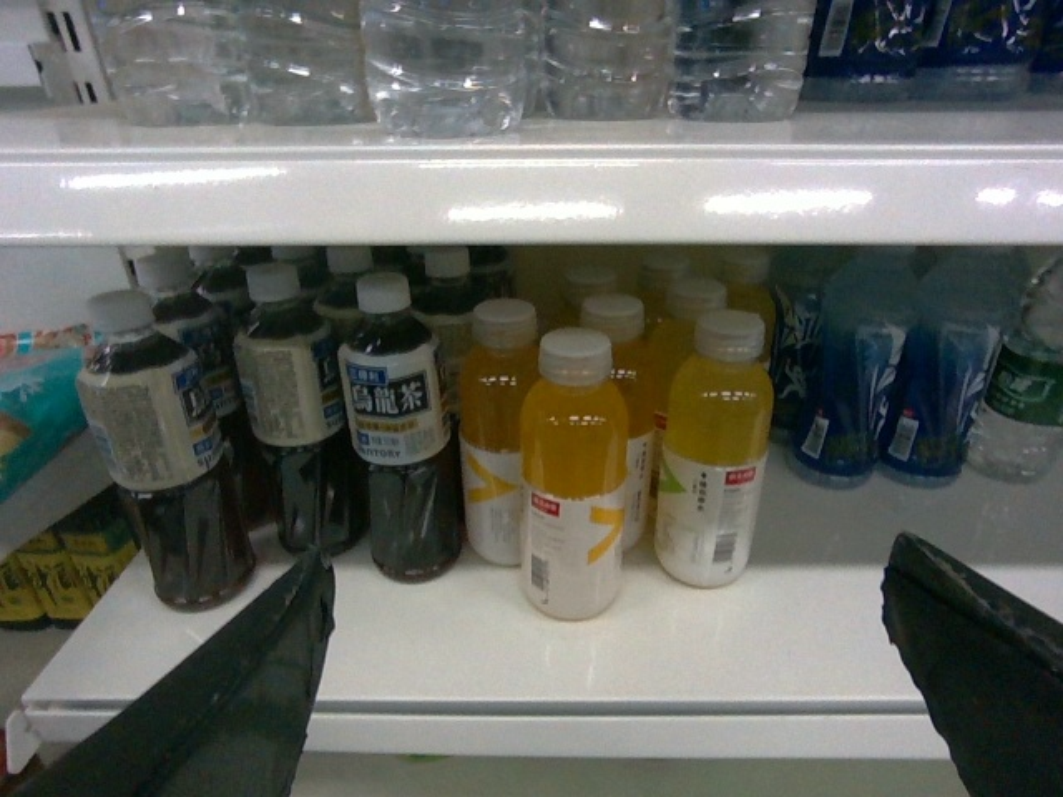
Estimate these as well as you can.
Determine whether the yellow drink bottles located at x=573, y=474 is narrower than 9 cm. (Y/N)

Y

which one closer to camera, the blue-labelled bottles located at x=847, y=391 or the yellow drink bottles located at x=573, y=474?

yellow drink bottles

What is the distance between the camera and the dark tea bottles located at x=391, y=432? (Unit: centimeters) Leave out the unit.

39.8

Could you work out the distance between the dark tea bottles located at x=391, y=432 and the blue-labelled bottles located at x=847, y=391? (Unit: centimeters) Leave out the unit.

35.3

